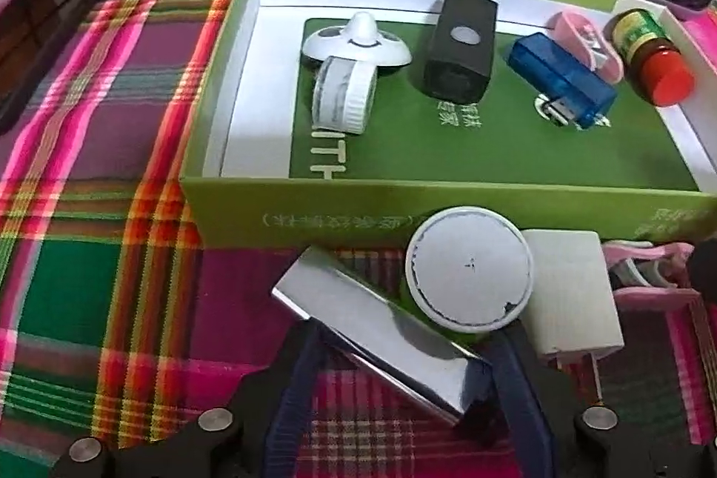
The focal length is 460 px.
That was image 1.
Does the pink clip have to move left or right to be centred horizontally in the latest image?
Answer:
left
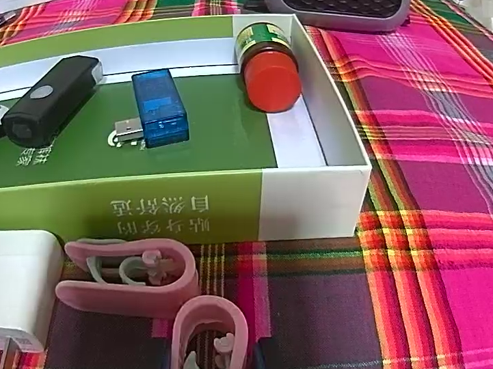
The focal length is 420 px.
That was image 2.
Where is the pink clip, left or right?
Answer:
left
